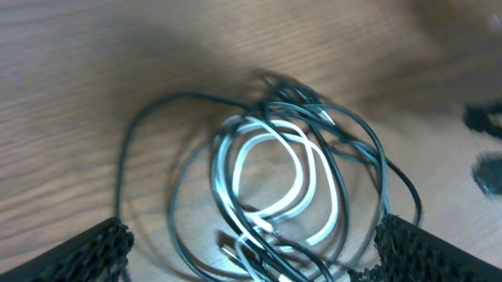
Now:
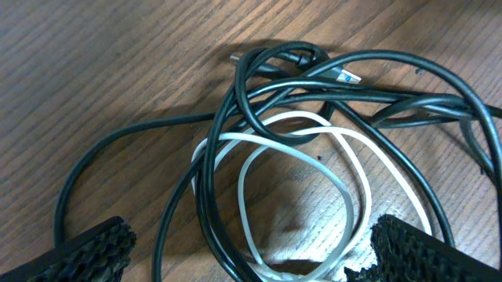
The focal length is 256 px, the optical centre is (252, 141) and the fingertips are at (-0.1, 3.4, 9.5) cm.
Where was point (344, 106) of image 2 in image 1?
[317, 131]
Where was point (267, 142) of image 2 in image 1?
[271, 131]
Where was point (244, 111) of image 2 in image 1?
[264, 110]
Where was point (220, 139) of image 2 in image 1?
[247, 119]
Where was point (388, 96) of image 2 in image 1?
[341, 134]
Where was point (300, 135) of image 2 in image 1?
[288, 136]
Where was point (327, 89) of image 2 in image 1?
[311, 118]
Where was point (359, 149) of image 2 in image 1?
[317, 161]
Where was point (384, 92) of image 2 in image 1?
[341, 132]
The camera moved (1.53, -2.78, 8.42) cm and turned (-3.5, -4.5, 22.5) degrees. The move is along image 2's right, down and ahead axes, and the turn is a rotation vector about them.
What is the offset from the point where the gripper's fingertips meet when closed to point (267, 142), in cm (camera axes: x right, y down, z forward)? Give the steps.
In image 1: (271, 131)
Lens distortion: small
Without the rotation = (271, 131) rotated by (3.5, 4.5, -22.5) degrees = (283, 105)
Shift in y = 105 − 142 = -37 px
Pixels from centre = 105 − 141 = -36 px
Depth = (focal length × move down − pixels from centre × move ahead) ÷ shift = (256 × (-2.78) − (-36) × 8.42) ÷ (-37) = (-711.68 − (-303.12)) ÷ (-37) = -408.56 ÷ (-37) = 11.0 cm
Right of the camera = (x − centre x) × depth ÷ focal length = (267 − 252) × 11.0 ÷ 256 = 0.6 cm
Down from the camera = (y − centre y) × depth ÷ focal length = (142 − 141) × 11.0 ÷ 256 = 0.0 cm
Offset = (right, down, depth) − fingertips = (0.6, 0.0, 11.0) − (-0.1, 3.4, 9.5) = (0.7, -3.4, 1.5) cm
If I closed now, would that point be between the fingertips? no
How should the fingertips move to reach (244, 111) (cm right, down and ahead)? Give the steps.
In image 1: (264, 110)
Lens distortion: small
Without the rotation = (264, 110) rotated by (3.5, 4.5, -22.5) degrees = (268, 88)
Shift in x = 268 − 244 = 24 px
Pixels from centre = 268 − 252 = 16 px
Depth = (focal length × move right − pixels from centre × move ahead) ÷ shift = (256 × 1.53 − 16 × 8.42) ÷ 24 = (391.68 − 134.72) ÷ 24 = 256.96 ÷ 24 = 10.7 cm
Right of the camera = (x − centre x) × depth ÷ focal length = (244 − 252) × 10.7 ÷ 256 = -0.3 cm
Down from the camera = (y − centre y) × depth ÷ focal length = (111 − 141) × 10.7 ÷ 256 = -1.3 cm
Offset = (right, down, depth) − fingertips = (-0.3, -1.3, 10.7) − (-0.1, 3.4, 9.5) = (-0.2, -4.7, 1.2) cm
If I closed now, would that point be between the fingertips? no
